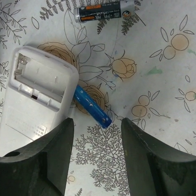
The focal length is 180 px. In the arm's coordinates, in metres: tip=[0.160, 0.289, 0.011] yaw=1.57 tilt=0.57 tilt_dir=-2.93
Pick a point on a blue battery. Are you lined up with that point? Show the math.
Blue battery: at (92, 107)
Spot straight below the gripper: (97, 121)
Gap right in the image ≈ -0.003 m
Gap up in the image ≈ 0.014 m
Image right, in the arm's axes = (cos(yaw), sin(yaw)) = (cos(1.57), sin(1.57)) = (0.001, 1.000)
Image up, in the arm's axes = (-sin(yaw), cos(yaw)) = (-1.000, 0.001)
Move = gap right · image right + gap up · image up = -0.003 · (0.001, 1.000) + 0.014 · (-1.000, 0.001) = (-0.014, -0.003) m
Goal = tip + move = (0.160, 0.289) + (-0.014, -0.003) = (0.146, 0.286) m
Distance to move = √((-0.014)² + (-0.003)²) = 0.014 m
Lined up (within 0.02 m)? 0.014 < 0.02, so yes
